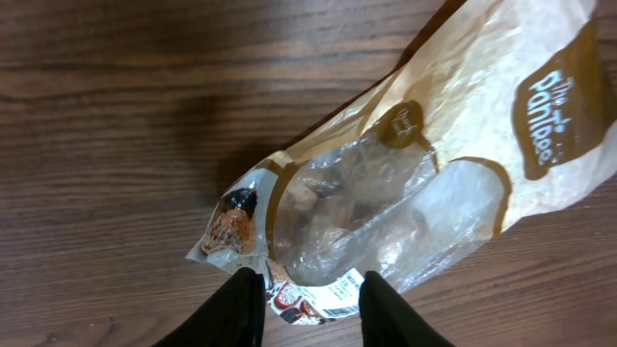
If you measured straight from the spot at pixel (176, 168) to the spot at pixel (440, 47) with a ruler, what would you get? I need it in inches. Round it. Leave out the unit. -> 5
Who's farther from the camera here, the spot at pixel (405, 262) or the spot at pixel (440, 47)? -> spot at pixel (405, 262)
What's the camera depth reading for the spot at pixel (344, 322)? I need it in inches. Round it. Leave out the unit. -> 9
From where this photo was taken, how far away is the spot at pixel (198, 209)? I need it in inches. Round it. Leave out the unit. -> 7
Work out how much farther the spot at pixel (585, 291) lies from the camera than the spot at pixel (282, 52) does. I need it in inches. Round it. Leave out the unit. -> 5
Estimate the camera's range to the spot at pixel (176, 168). I need it in inches. Round it. Leave out the unit. -> 6
How far apart are the spot at pixel (198, 209) and the spot at pixel (585, 291) in real space, point to point? I need it in inches. Round it. Leave out the unit. -> 13
